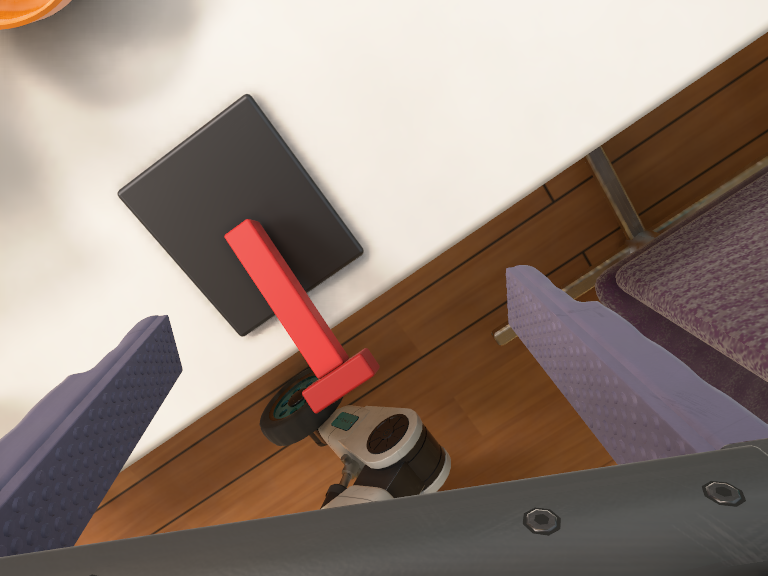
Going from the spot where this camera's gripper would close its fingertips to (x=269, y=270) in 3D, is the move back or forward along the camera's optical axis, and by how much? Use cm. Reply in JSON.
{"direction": "forward", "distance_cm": 15.9}

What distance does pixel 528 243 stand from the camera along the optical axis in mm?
1217

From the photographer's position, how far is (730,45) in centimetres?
38.5

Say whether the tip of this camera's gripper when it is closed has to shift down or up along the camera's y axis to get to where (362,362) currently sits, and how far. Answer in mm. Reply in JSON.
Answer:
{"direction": "down", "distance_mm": 38}

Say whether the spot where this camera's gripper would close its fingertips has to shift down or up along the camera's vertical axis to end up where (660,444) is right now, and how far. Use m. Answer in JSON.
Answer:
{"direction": "down", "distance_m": 0.019}

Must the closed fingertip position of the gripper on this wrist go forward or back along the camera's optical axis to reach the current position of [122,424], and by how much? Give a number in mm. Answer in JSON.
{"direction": "back", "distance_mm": 54}

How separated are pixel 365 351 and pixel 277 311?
6.7 centimetres

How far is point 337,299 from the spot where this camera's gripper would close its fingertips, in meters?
0.216

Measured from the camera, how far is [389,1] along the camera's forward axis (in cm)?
35.9

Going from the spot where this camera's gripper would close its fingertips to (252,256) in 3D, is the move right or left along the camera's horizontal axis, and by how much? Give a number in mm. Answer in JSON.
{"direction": "left", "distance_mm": 75}

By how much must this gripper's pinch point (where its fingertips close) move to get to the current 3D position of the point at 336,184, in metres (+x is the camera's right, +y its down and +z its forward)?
(-0.019, -0.089, 0.187)

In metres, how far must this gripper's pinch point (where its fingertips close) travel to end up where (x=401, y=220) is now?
0.211

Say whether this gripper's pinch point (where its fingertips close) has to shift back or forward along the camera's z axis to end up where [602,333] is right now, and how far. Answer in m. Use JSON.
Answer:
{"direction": "back", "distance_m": 0.067}

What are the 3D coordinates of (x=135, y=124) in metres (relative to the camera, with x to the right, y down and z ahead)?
(-0.173, -0.114, 0.371)

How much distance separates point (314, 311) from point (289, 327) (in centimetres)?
2.1

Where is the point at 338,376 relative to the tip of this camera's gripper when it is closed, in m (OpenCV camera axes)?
(-0.015, 0.047, 0.151)

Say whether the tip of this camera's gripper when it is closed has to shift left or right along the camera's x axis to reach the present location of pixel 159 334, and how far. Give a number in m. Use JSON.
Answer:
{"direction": "left", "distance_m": 0.064}

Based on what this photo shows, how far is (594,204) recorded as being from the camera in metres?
1.200

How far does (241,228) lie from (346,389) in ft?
0.431

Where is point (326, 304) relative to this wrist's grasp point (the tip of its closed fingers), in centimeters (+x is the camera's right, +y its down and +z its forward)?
(-3.0, 0.1, 21.6)
